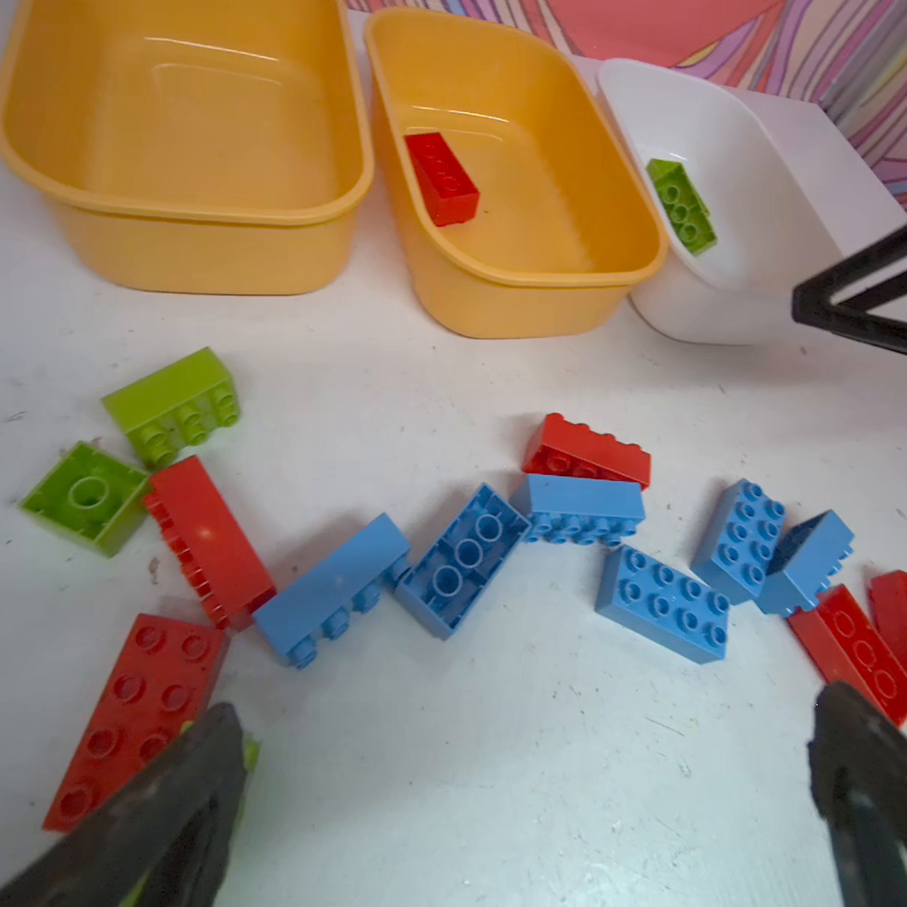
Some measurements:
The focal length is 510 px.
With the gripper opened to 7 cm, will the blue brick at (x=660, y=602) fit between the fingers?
yes
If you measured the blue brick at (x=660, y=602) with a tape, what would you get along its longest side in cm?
About 6.7 cm, I think.
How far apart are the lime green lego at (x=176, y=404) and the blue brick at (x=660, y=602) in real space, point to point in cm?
Roughly 24.1 cm.
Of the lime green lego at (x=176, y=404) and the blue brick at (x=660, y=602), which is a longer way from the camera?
That's the blue brick.
